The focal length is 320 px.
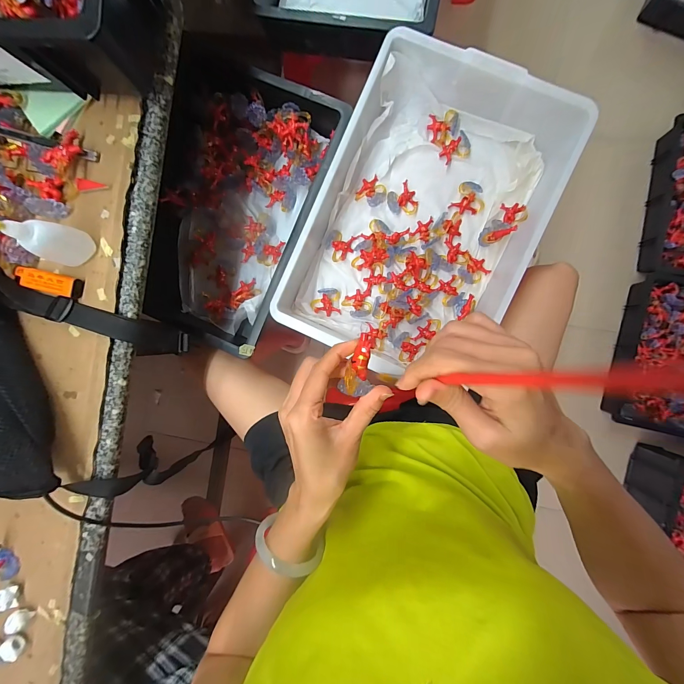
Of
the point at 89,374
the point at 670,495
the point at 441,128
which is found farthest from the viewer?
the point at 670,495

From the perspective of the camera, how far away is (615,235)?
1062 mm

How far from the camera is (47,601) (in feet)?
1.315

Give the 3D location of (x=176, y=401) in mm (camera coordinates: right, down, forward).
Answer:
(-633, 225, 1210)

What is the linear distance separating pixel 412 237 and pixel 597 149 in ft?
3.104

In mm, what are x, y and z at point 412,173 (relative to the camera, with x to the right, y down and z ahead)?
(133, -317, 596)

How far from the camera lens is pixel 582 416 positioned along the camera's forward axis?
3.557ft

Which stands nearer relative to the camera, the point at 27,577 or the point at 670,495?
the point at 27,577

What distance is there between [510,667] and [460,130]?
2.301 ft

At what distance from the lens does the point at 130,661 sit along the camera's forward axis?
22.27 inches

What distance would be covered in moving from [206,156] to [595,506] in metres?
0.715

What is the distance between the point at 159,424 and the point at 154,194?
1.033 metres

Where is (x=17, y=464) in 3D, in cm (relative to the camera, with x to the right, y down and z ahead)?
(-35.0, 13.2, 34.2)

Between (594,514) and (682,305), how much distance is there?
1.107 meters

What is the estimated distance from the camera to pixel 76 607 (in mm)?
402

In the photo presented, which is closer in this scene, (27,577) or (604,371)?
(27,577)

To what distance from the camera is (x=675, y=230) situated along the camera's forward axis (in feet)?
3.149

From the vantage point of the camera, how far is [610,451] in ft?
3.333

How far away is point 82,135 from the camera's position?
37.4 centimetres

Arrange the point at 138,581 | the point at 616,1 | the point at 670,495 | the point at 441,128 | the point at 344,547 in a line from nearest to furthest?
1. the point at 344,547
2. the point at 441,128
3. the point at 138,581
4. the point at 670,495
5. the point at 616,1

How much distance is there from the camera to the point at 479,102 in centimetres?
54.6

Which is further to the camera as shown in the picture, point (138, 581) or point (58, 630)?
point (138, 581)

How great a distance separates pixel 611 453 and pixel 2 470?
1.413 metres
